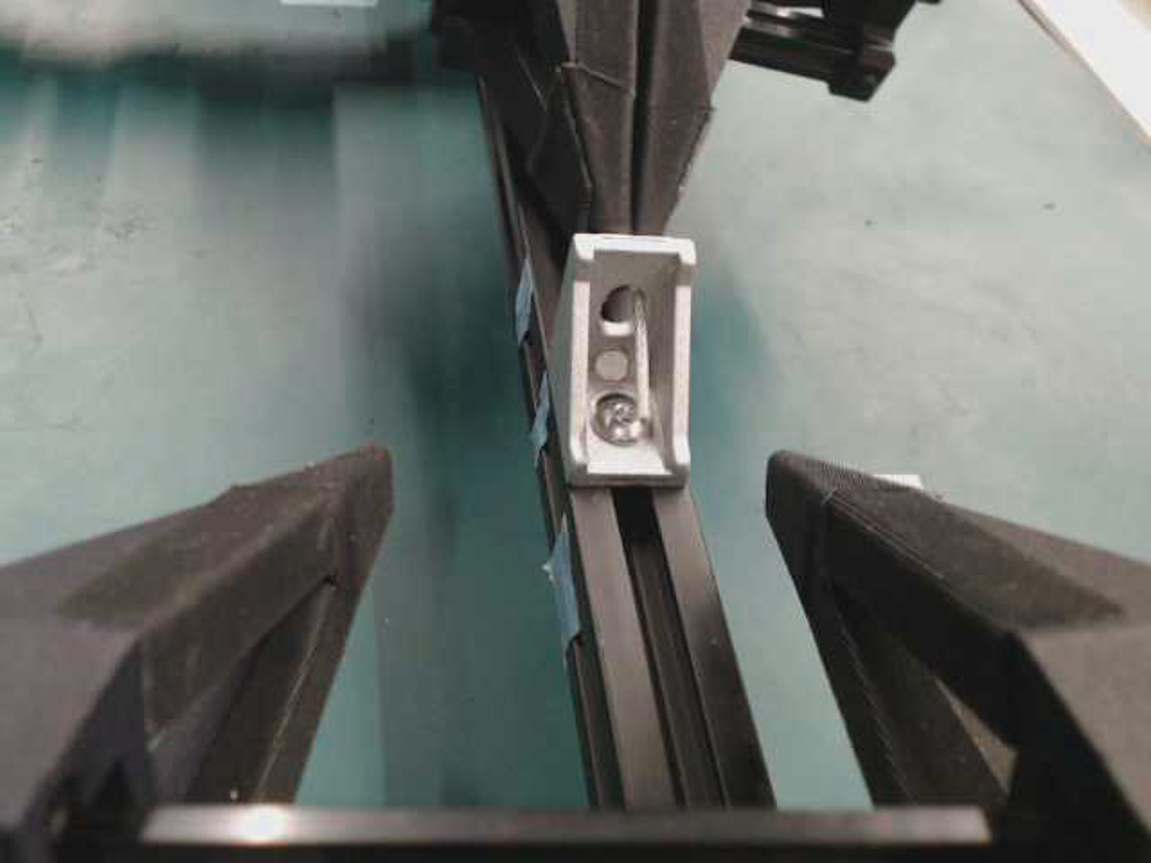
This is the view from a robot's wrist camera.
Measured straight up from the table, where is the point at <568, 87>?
2.7 inches

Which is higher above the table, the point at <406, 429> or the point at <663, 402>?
The point at <663, 402>

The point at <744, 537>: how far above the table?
0.0 inches

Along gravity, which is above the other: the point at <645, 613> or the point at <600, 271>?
The point at <600, 271>

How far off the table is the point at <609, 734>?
1.4 inches

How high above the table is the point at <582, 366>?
1.9 inches

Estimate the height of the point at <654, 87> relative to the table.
2.8 inches

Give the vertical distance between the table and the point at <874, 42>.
2.6 inches

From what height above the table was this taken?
6.5 inches

